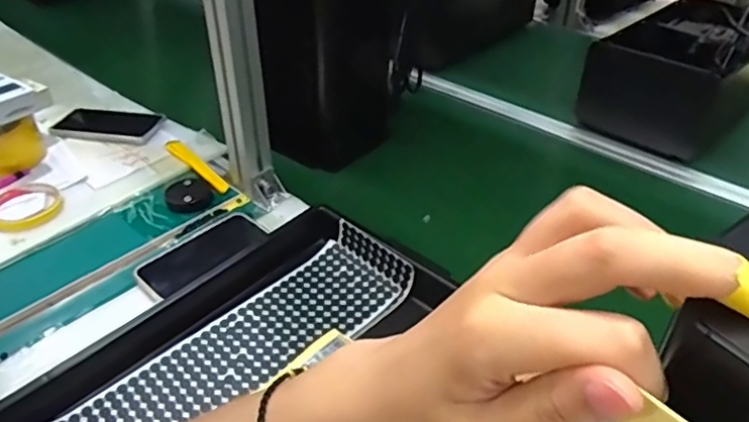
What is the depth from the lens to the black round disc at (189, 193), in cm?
79.7
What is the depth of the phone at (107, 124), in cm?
92.7
